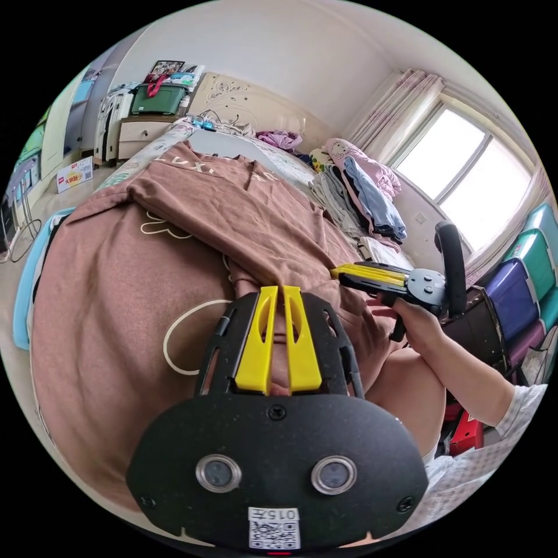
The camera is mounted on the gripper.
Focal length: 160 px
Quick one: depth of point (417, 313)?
About 16.8 cm.

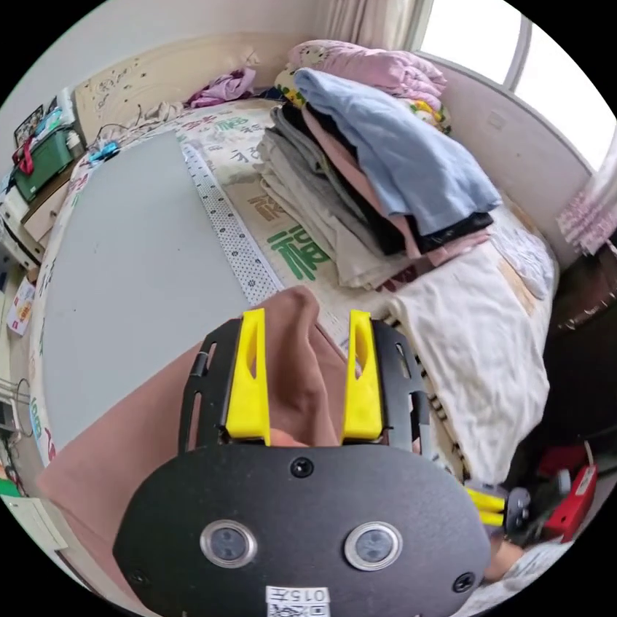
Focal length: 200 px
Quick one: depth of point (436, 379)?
About 21.8 cm.

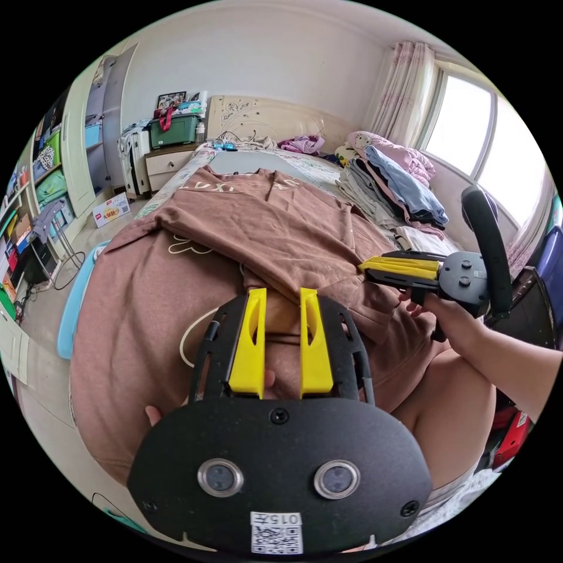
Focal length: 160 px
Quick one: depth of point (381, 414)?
About 4.3 cm.

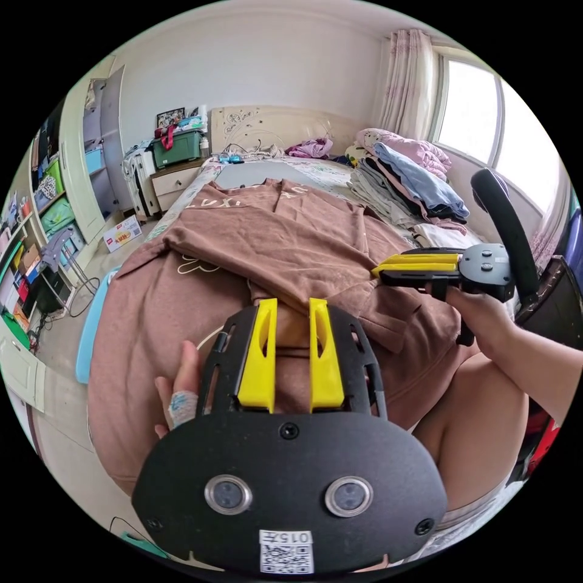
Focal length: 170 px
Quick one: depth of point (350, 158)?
About 123.8 cm.

